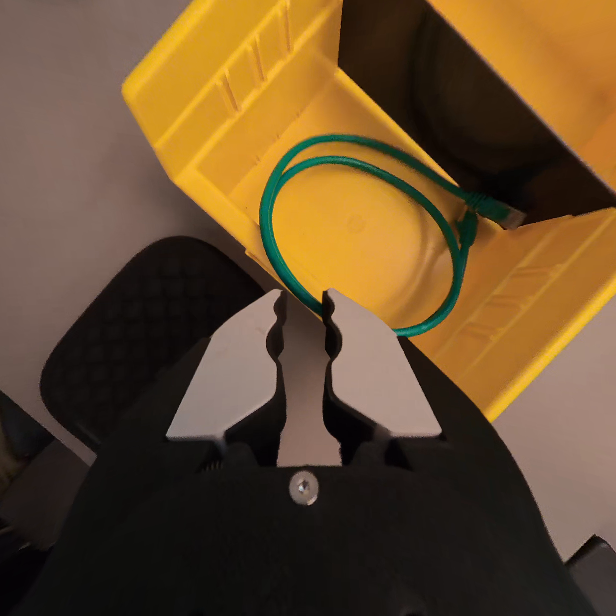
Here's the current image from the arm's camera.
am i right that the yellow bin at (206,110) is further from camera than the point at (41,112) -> No
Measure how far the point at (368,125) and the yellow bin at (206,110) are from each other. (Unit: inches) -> 5.1 in or so.
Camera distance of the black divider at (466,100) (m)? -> Somewhere near 0.149 m.
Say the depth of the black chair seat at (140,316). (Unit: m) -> 0.196 m or so.
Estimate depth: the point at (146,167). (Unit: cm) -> Looks like 20.8 cm.
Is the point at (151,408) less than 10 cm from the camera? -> Yes
